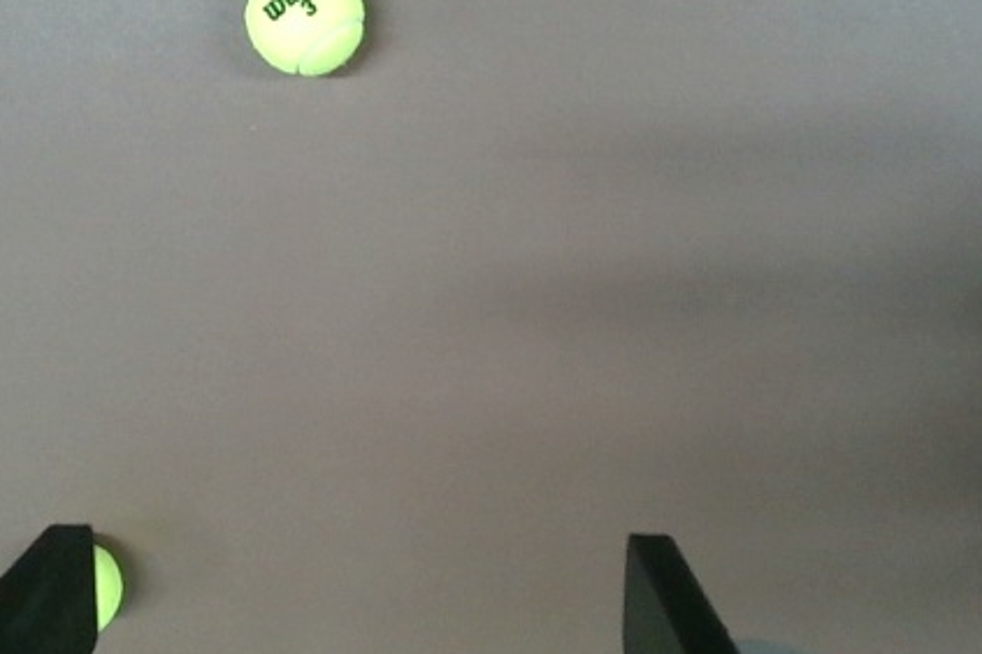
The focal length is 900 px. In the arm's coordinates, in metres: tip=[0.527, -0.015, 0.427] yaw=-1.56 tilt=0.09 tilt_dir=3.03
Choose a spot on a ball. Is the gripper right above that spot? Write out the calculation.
Ball: pixel (305, 8)
Going straight down, the gripper lands at: (409, 222)
Gap right in the picture ≈ -0.053 m
Gap up in the picture ≈ 0.133 m
Picture right, in the arm's axes = (cos(yaw), sin(yaw)) = (cos(-1.56), sin(-1.56)) = (0.011, -1.000)
Picture up, in the arm's axes = (-sin(yaw), cos(yaw)) = (1.000, 0.011)
Move = gap right × picture right + gap up × picture up = -0.053 × (0.011, -1.000) + 0.133 × (1.000, 0.011) = (0.132, 0.054) m
Target = tip + move = (0.527, -0.015) + (0.132, 0.054) = (0.659, 0.039) m
Distance to move = √(0.132² + 0.054²) = 0.143 m
Lined up (within 0.02 m)? 0.143 ≥ 0.02, so no
